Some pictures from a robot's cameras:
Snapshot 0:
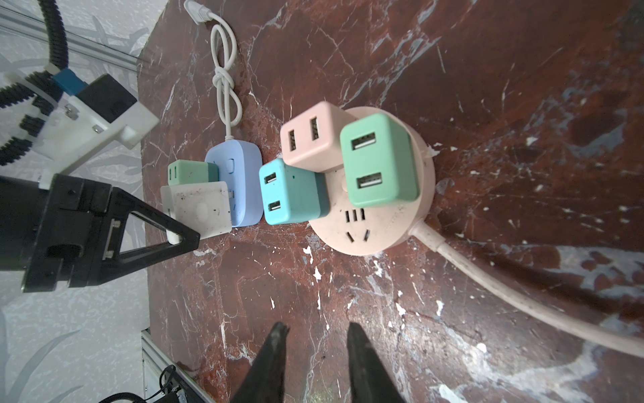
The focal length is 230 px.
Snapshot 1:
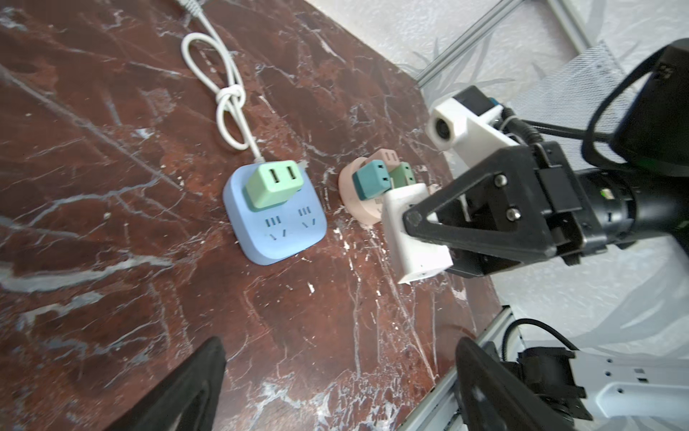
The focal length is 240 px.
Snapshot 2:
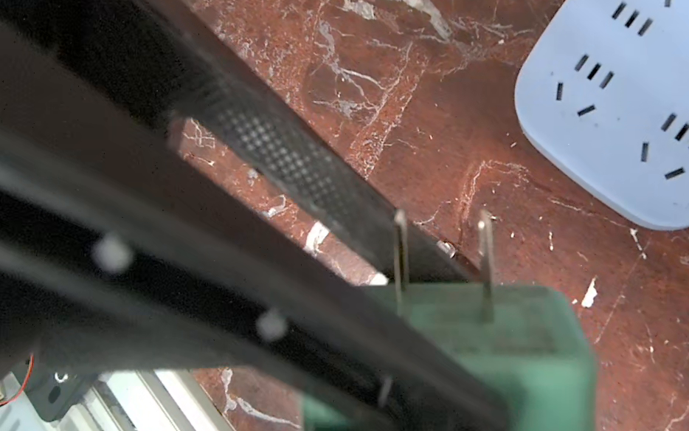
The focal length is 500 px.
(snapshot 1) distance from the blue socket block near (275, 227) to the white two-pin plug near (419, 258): 14.9 centimeters.
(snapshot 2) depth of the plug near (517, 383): 6.1 centimeters.
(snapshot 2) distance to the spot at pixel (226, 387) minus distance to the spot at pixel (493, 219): 6.0 centimeters.
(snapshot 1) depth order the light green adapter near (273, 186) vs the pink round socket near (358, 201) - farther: The pink round socket.
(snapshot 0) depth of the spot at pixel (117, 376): 61.3 centimeters.
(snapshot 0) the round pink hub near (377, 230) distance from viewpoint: 15.4 centimeters.
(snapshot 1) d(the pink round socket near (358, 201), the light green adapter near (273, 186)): 17.0 centimeters.
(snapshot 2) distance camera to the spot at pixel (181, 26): 8.8 centimeters.
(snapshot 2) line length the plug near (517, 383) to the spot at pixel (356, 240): 3.8 centimeters.
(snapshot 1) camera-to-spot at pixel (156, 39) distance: 26.0 centimeters.
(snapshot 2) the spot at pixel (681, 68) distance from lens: 17.5 centimeters.
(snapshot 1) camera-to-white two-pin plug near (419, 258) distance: 15.4 centimeters.
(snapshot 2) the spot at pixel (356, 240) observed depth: 9.0 centimeters.
